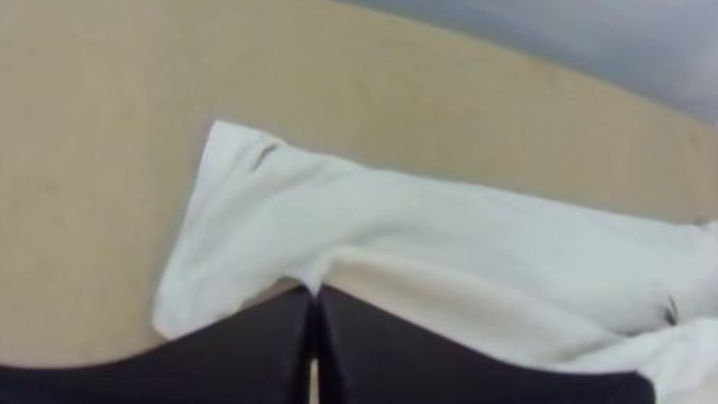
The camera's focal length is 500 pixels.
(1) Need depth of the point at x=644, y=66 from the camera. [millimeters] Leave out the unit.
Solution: 683
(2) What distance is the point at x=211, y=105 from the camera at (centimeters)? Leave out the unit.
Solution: 31.4
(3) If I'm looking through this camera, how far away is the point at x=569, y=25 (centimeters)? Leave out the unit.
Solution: 59.7
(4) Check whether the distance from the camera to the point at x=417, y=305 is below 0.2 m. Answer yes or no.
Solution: no
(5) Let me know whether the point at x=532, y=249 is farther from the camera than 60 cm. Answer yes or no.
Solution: no
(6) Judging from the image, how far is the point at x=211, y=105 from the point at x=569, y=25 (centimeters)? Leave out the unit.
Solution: 50.9
